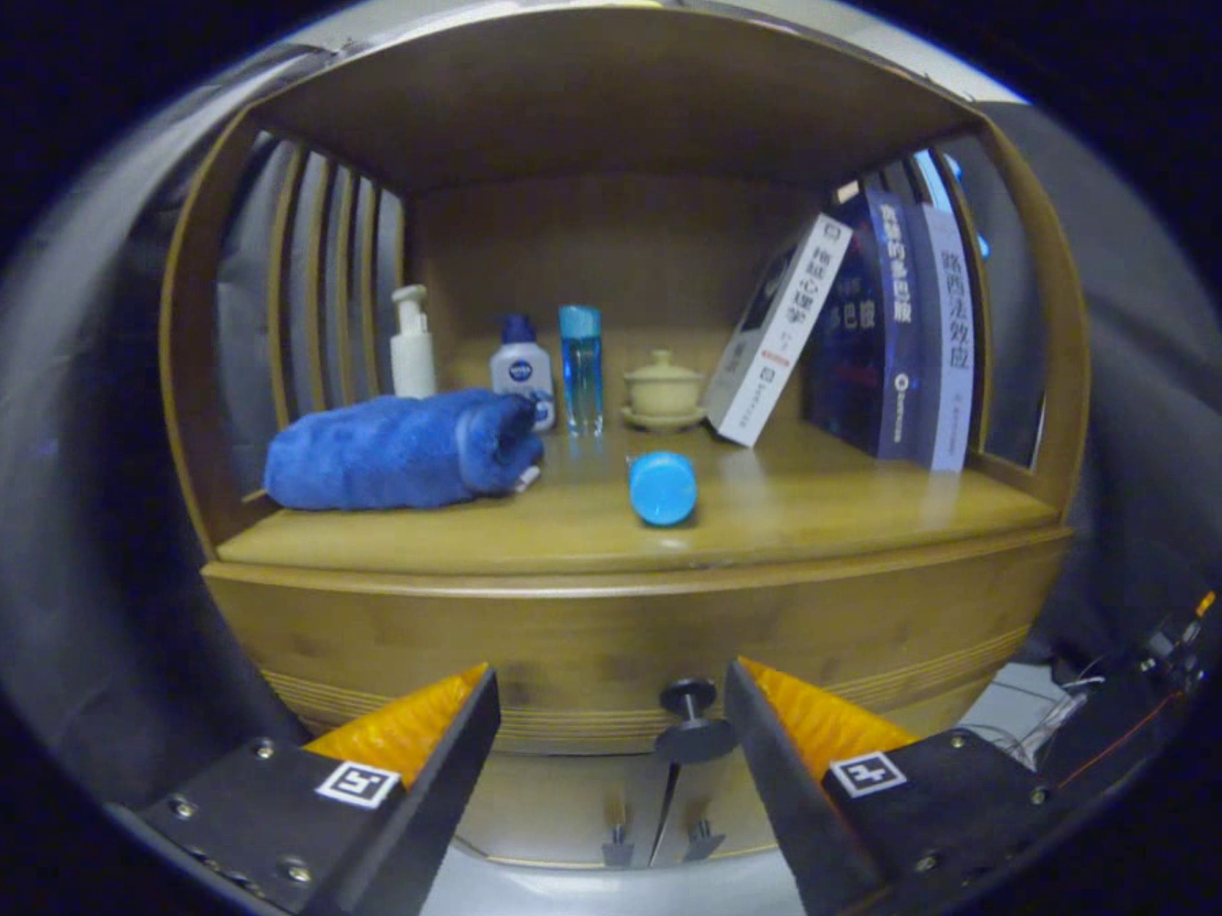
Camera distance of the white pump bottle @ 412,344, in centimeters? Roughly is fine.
Depth: 37 cm.
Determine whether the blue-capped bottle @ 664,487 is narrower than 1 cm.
no
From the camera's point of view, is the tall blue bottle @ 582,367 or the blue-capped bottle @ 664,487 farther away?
That would be the tall blue bottle.
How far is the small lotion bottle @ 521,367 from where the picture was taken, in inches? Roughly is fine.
The small lotion bottle @ 521,367 sits about 16 in away.
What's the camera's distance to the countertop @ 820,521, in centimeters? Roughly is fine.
Its depth is about 21 cm.
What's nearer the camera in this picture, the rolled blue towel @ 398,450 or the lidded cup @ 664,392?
The rolled blue towel is closest.
